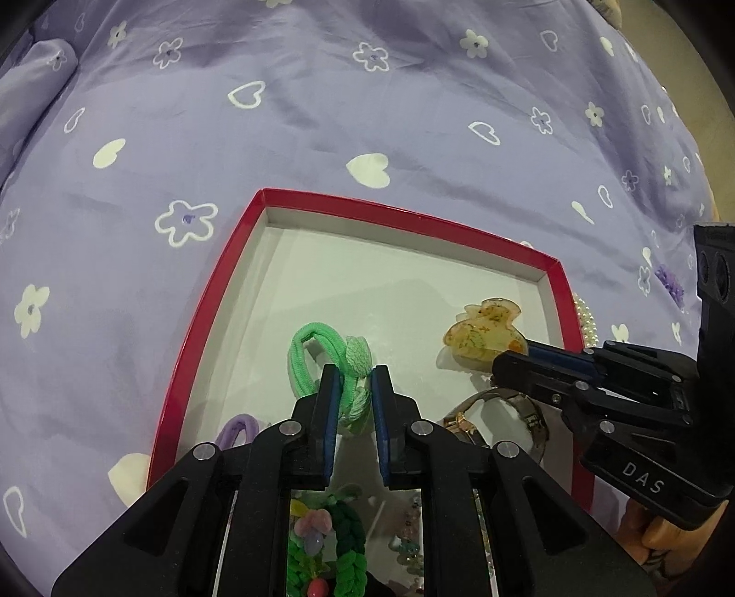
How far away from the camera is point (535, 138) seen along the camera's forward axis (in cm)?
26.0

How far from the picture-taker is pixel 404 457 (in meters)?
0.071

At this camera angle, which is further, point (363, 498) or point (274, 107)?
point (274, 107)

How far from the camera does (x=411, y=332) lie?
152 millimetres

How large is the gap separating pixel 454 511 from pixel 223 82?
339 mm

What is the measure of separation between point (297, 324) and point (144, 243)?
0.366 ft

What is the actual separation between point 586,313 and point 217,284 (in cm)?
25.7

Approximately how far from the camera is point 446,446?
69 mm

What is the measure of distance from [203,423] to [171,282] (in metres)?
0.078

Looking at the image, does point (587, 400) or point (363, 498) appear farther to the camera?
point (363, 498)

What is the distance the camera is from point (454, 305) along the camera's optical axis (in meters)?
0.165

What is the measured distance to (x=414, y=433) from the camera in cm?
7.6

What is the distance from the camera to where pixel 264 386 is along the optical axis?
0.125 m

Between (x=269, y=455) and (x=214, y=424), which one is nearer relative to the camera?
(x=269, y=455)

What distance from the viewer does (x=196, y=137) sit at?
0.179m

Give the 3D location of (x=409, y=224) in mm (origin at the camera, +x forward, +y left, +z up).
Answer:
(168, -34, 48)

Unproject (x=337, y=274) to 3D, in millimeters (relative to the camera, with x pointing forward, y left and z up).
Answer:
(162, 10, 16)

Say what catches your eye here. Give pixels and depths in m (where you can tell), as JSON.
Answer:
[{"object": "lilac bedsheet", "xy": [321, 115], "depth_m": 0.208}, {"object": "purple hair tie", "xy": [239, 429]}, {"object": "red-rimmed box", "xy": [206, 316], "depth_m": 0.118}, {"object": "clip", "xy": [483, 335], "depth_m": 0.130}, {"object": "light green hair tie", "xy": [356, 362]}]
